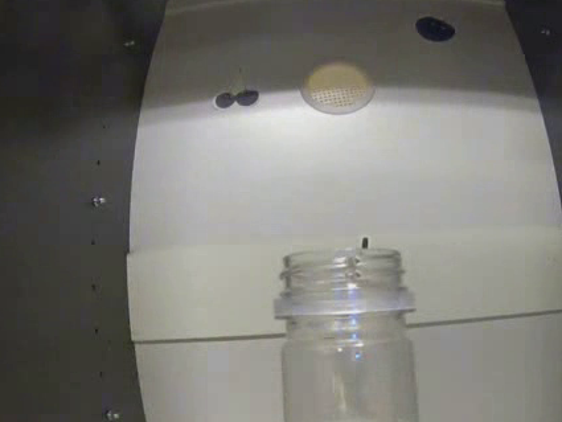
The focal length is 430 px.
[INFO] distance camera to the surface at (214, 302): 29.3 cm
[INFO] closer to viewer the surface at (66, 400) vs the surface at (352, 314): the surface at (352, 314)
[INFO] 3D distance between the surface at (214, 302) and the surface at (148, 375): 8.4 cm
